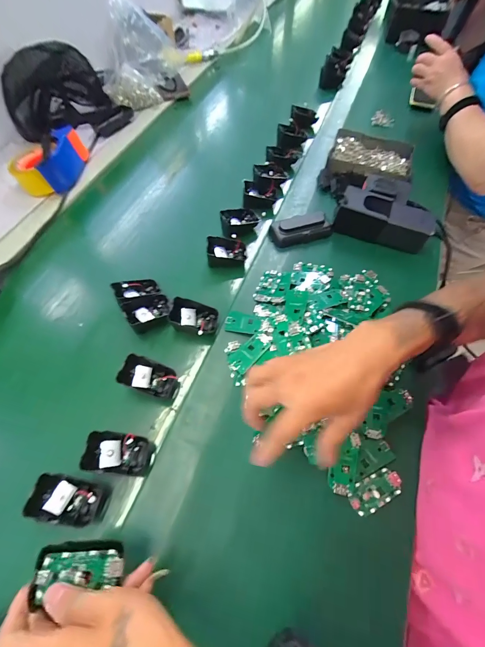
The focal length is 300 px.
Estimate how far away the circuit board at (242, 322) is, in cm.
44.3
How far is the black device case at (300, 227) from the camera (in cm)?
52.5
